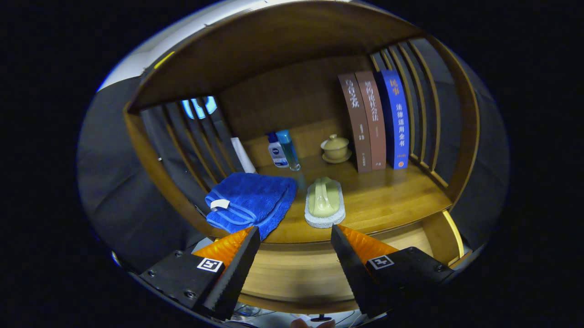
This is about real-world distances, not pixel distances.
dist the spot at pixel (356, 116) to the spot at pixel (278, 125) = 0.257 meters.
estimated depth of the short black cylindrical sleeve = Not in this picture.
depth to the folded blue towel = 0.270 meters.
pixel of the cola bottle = Not found.
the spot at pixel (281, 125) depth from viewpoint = 0.449 meters.
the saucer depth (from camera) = 0.398 meters.
